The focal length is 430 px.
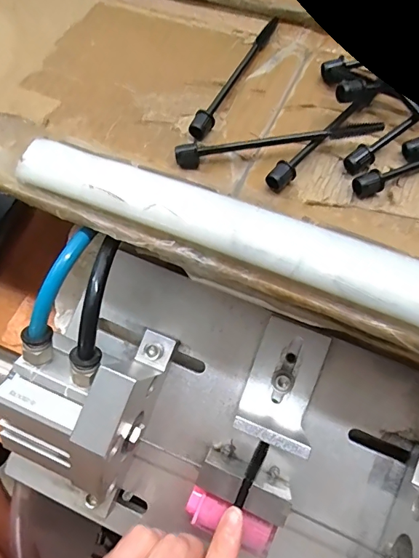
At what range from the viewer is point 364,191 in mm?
199

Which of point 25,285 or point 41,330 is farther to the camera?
point 25,285

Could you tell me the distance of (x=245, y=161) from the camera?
0.714 feet

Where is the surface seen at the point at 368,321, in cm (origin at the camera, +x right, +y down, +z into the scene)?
(6.6, 1.8, 17.6)

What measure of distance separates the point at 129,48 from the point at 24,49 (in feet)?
0.219

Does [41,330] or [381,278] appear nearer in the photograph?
[381,278]

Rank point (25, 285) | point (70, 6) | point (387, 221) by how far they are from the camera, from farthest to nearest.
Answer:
1. point (25, 285)
2. point (70, 6)
3. point (387, 221)

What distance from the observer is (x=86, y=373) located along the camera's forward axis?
20.5 cm

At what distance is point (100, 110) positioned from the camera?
0.779ft

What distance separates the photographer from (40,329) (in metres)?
0.208

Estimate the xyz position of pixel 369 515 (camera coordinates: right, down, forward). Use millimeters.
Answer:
(89, 133, 239)

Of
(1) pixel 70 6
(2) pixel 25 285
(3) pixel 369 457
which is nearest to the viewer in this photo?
(3) pixel 369 457

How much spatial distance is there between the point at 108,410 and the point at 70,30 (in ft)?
0.768

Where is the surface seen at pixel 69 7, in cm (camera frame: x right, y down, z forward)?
(-9.2, -17.9, 28.1)

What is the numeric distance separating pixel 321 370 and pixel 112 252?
139 millimetres

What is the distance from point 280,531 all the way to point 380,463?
70mm

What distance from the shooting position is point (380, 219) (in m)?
0.198

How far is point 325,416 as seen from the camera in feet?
0.817

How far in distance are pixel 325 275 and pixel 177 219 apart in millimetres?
68

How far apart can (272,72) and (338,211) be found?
0.323ft

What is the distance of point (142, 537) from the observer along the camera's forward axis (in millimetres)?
197

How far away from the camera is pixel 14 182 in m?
0.214

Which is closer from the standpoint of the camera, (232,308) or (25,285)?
(232,308)
